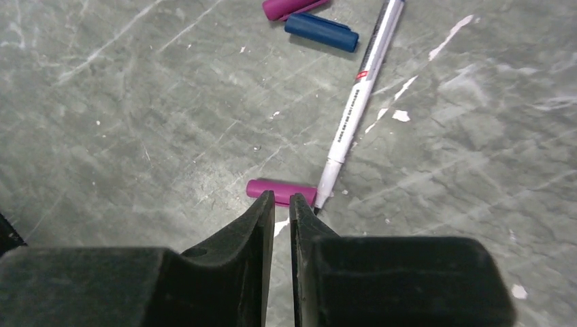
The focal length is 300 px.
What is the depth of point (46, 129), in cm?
22.5
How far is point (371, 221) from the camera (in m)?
0.172
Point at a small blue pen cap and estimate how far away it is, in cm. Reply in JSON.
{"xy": [305, 25], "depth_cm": 16.9}
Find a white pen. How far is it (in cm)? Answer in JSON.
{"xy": [389, 13], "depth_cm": 16.1}
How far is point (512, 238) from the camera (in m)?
0.155
